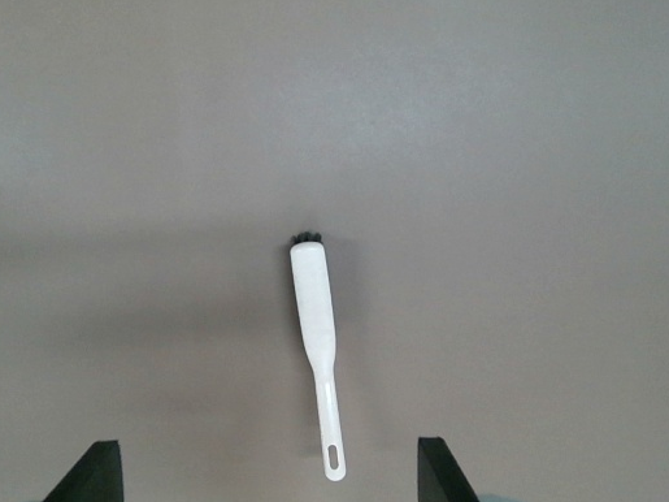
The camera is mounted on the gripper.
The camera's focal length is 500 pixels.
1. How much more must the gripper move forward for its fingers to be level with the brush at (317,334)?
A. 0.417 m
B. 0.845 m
A
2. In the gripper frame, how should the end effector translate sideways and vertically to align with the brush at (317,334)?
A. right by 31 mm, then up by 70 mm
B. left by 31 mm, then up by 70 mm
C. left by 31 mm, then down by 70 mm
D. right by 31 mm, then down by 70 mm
D
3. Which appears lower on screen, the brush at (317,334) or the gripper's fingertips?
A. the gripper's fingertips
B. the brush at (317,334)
A
